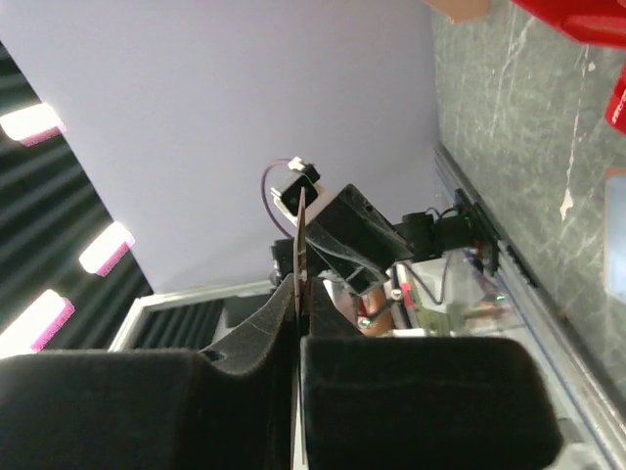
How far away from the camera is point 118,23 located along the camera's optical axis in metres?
0.77

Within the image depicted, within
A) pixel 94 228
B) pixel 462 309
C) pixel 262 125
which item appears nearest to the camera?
pixel 262 125

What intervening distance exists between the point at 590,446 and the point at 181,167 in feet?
3.00

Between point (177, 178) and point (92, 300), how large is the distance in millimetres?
2521

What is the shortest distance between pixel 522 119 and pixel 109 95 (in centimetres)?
83.0

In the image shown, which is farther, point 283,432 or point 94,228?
point 94,228

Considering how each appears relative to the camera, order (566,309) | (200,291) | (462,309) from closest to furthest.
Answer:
(566,309) < (462,309) < (200,291)

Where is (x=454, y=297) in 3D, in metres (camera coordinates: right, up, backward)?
(0.360, -0.174, -1.032)

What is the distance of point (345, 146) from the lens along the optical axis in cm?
91.0

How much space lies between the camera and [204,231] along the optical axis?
41.24 inches

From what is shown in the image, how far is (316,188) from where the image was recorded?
45.7 cm

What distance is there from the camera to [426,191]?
3.216 feet

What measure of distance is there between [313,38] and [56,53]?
1.772 ft

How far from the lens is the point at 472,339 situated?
0.113 ft

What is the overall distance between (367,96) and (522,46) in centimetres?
46.9

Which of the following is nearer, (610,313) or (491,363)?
(491,363)

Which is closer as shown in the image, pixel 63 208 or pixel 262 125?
pixel 262 125

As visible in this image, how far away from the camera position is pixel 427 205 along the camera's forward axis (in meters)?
1.00

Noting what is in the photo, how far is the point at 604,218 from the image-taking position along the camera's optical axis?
0.32m

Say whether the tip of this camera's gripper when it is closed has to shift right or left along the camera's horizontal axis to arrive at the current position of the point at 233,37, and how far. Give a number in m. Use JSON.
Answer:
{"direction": "left", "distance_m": 0.175}

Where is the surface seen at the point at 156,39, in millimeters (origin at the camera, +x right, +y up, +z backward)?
(-337, 396, -784)

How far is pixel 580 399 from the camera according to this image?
41.7cm

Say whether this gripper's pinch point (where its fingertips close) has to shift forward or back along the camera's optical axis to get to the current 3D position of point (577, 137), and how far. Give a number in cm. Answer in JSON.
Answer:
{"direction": "forward", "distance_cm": 18.6}

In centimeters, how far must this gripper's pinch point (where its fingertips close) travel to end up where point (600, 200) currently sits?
29.7

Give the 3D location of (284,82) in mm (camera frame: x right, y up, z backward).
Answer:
(-79, 323, -831)

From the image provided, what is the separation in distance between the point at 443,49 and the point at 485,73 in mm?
212

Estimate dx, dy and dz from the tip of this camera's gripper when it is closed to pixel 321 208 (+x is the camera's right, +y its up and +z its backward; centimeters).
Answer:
(0.4, 4.5, -29.7)
